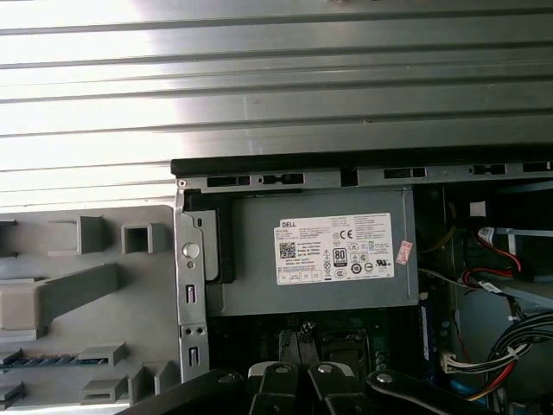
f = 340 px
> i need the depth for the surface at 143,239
About 0.363 meters.
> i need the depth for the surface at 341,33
About 0.389 meters.
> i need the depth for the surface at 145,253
About 0.374 meters.
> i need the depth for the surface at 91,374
About 0.366 meters.
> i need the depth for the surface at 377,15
About 0.390 meters.
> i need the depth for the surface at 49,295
About 0.245 meters.
